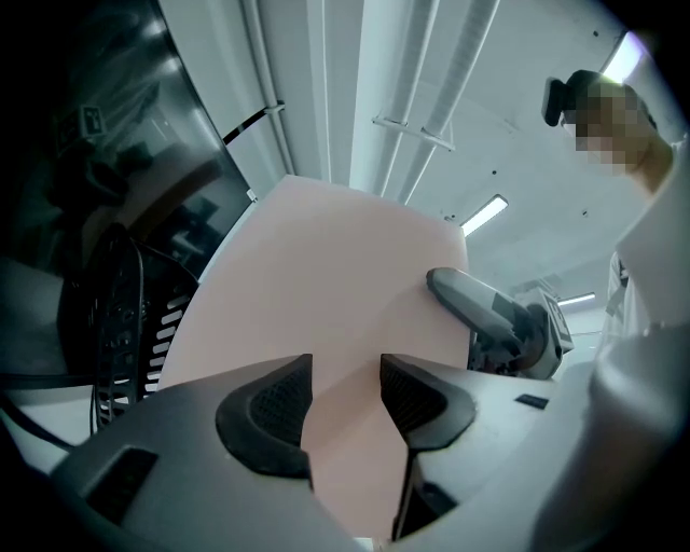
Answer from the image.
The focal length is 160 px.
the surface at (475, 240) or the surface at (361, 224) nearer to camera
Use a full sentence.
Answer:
Of the two, the surface at (475, 240) and the surface at (361, 224), the one nearest the camera is the surface at (361, 224).
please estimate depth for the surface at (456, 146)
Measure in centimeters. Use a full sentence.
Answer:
The range from the camera to the surface at (456, 146) is 131.6 centimetres.
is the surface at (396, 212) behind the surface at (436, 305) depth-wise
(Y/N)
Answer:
Y
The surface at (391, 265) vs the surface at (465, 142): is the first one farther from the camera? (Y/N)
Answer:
N
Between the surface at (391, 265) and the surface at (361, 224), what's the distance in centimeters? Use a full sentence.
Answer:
The real-world distance between the surface at (391, 265) and the surface at (361, 224) is approximately 5.0 centimetres.
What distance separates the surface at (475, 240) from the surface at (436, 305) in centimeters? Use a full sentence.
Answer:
The 3D distance between the surface at (475, 240) and the surface at (436, 305) comes to 313.7 centimetres.
